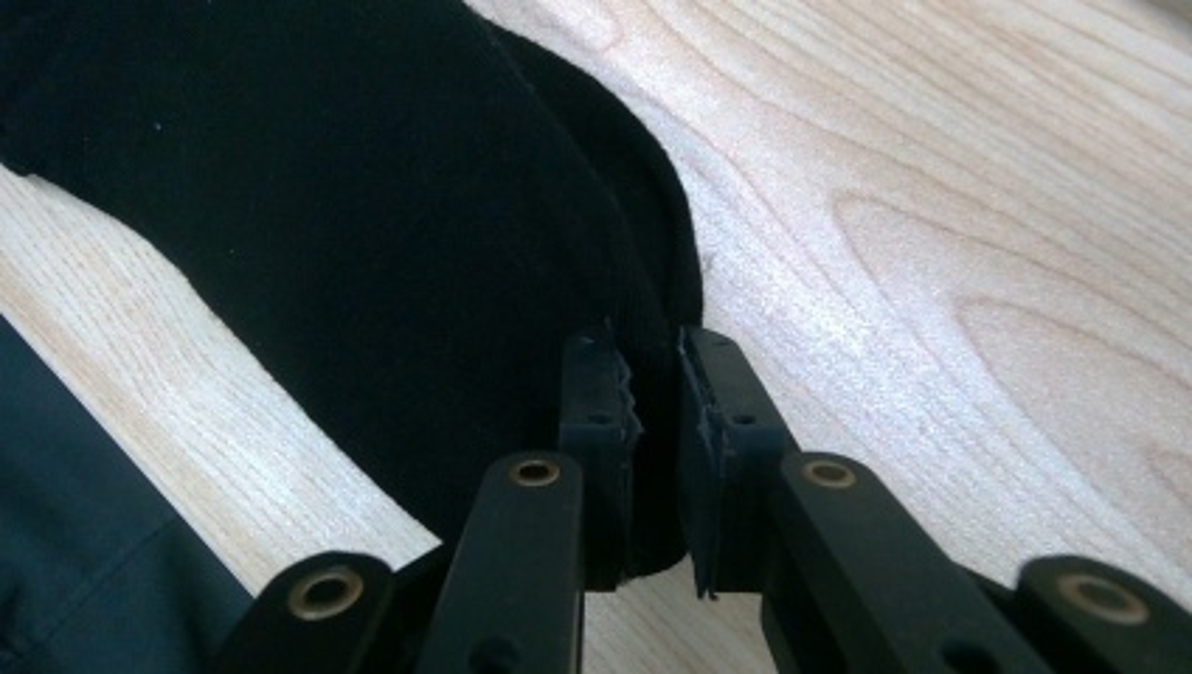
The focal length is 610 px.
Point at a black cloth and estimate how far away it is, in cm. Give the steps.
Location: (403, 192)
Opposite edges: (265, 364), (536, 49)
Span in the image = √((536 - 265)² + (364 - 49)²) = 416 px
True span ≈ 8.1 cm
Distance from the camera = focal length × true span / span in the image = 610 × 8.1 / 416 = 11.9 cm
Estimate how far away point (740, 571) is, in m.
0.072
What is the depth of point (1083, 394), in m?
0.106
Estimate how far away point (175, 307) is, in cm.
13.1
